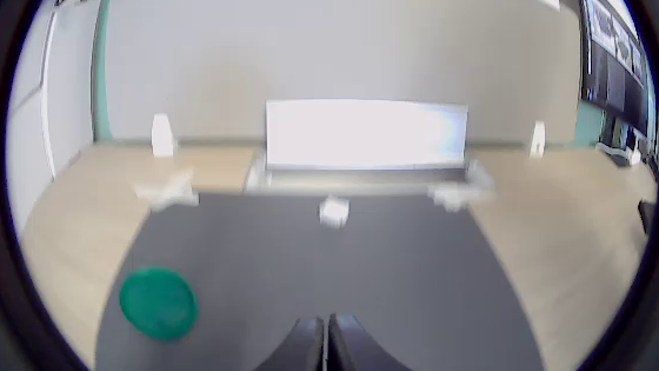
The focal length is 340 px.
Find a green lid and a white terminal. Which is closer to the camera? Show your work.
Green lid: pixel (158, 303), depth ≈ 21.0 cm
White terminal: pixel (333, 212), depth ≈ 35.4 cm
Comparison: 21.0 < 35.4
Answer: green lid
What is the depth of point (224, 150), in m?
0.52
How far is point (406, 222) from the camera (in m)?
0.35
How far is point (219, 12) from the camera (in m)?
0.43
